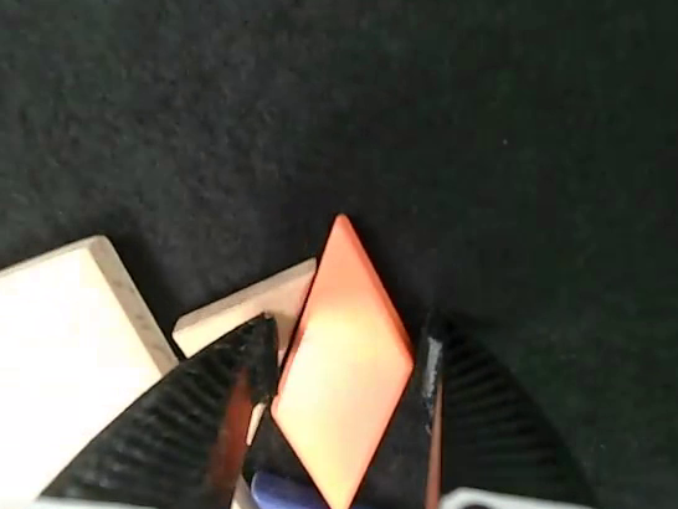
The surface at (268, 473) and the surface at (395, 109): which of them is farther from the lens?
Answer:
the surface at (268, 473)
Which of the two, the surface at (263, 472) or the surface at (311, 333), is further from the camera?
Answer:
the surface at (263, 472)
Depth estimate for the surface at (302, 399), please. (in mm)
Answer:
approx. 123 mm
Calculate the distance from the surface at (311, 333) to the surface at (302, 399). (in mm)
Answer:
approx. 17 mm
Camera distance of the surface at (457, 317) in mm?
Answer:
approx. 122 mm
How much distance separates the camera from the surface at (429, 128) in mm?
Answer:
approx. 106 mm
